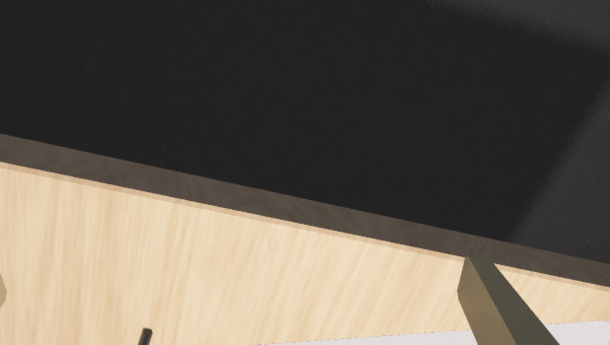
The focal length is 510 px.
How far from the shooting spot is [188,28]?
1.00 metres

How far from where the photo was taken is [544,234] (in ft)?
4.31

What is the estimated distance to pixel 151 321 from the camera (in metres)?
0.29

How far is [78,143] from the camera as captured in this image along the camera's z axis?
109.9cm

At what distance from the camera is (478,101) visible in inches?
44.05

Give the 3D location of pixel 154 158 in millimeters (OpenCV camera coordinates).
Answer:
(-337, -32, 1130)

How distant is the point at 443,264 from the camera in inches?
11.11

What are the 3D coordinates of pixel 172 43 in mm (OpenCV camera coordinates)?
(-263, -255, 1010)

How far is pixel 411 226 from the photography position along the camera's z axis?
296 mm

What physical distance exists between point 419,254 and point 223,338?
126mm

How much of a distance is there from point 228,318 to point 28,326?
0.383 ft

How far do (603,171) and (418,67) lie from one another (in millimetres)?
536

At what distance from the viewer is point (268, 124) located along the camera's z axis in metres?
1.11

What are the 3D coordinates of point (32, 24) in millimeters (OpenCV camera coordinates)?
(-526, -286, 972)

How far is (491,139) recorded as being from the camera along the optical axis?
1167 millimetres
